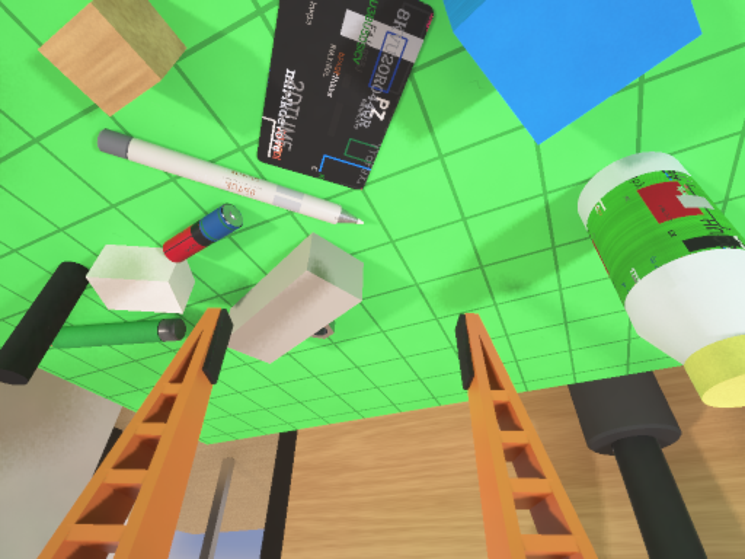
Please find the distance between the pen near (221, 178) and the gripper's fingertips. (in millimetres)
104 mm
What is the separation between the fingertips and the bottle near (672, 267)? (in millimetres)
125 mm
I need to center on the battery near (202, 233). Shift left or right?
Left
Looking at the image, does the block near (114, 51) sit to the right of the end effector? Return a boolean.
False
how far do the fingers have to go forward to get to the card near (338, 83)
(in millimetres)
91 mm
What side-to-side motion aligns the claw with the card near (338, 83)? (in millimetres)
Left by 6 mm
